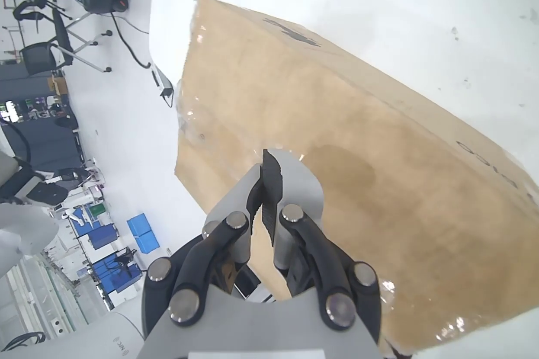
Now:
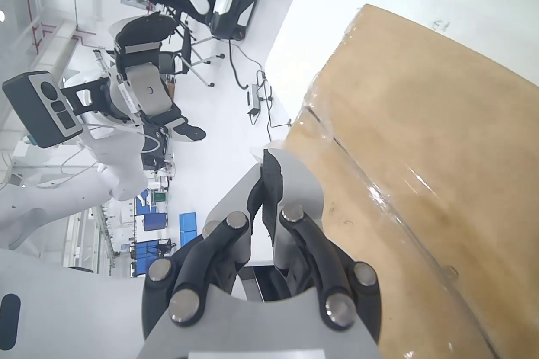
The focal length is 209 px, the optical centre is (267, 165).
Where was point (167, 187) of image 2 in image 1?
[102, 197]
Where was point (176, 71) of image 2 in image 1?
[58, 64]
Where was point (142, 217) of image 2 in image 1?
[86, 237]
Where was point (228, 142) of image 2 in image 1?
[151, 132]
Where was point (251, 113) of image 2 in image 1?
[164, 94]
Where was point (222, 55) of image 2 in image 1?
[109, 32]
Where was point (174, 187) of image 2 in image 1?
[110, 194]
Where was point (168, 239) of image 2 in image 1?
[126, 248]
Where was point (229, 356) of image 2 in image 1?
on the gripper
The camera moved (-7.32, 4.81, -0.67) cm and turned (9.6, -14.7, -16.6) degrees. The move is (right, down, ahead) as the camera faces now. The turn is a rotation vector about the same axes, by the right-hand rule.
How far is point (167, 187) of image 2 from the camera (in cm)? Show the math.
Match in image 1: (102, 197)
Lens distortion: small
With the camera's turn undone = (102, 197) rotated by (-9.6, 14.7, 16.6) degrees = (167, 190)
Disparity in y = 190 - 187 = 3 px, too small to triangulate
Depth by eye ≈ 501.9 cm
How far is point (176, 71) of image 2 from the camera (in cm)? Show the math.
Match in image 1: (58, 64)
Lens distortion: too large to triangulate
Depth by eye ≈ 258.0 cm
